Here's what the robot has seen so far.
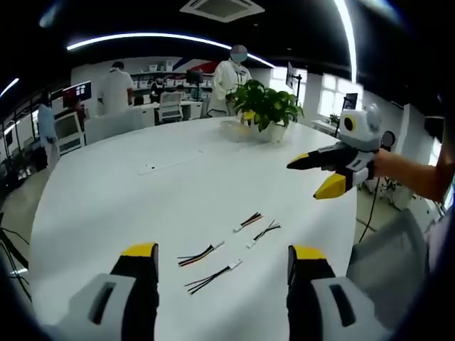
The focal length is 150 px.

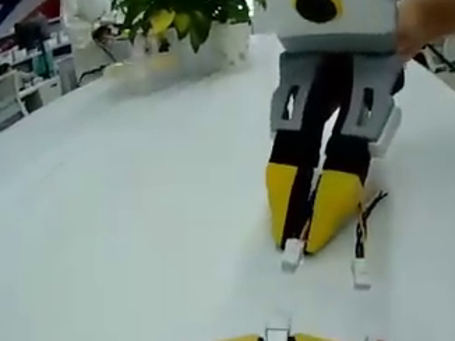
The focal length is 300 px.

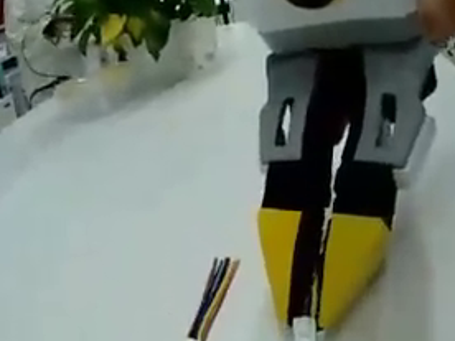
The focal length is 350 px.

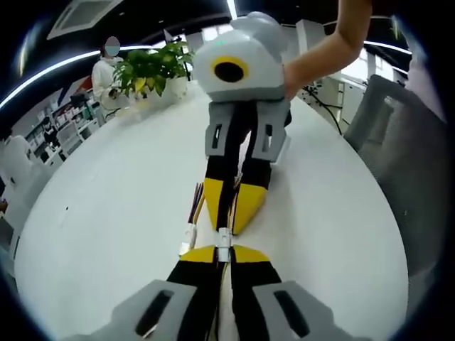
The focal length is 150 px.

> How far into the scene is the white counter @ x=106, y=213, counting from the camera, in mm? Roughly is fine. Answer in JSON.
{"value_mm": 169}
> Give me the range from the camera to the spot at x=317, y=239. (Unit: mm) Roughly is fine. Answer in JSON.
{"value_mm": 113}
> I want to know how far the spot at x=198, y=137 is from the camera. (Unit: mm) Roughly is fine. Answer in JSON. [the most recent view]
{"value_mm": 289}
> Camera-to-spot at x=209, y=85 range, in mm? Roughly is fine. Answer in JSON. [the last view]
{"value_mm": 118}
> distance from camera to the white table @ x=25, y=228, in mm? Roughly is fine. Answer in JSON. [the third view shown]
{"value_mm": 314}
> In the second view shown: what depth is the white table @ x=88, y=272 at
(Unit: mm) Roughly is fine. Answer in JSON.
{"value_mm": 174}
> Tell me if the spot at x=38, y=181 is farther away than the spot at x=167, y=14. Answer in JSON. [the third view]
{"value": false}
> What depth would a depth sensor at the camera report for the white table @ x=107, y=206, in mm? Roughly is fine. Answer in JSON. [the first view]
{"value_mm": 279}
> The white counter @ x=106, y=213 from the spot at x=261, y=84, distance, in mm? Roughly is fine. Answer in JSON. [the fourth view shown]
{"value_mm": 259}
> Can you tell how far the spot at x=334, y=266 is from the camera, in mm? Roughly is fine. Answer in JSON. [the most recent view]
{"value_mm": 89}
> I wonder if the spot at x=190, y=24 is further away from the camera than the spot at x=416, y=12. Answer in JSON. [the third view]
{"value": true}
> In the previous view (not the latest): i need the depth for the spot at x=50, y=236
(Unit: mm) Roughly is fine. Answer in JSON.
{"value_mm": 285}
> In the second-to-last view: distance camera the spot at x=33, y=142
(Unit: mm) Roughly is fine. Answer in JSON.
{"value_mm": 610}
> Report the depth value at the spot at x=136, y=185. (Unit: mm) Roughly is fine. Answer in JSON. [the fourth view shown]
{"value_mm": 208}
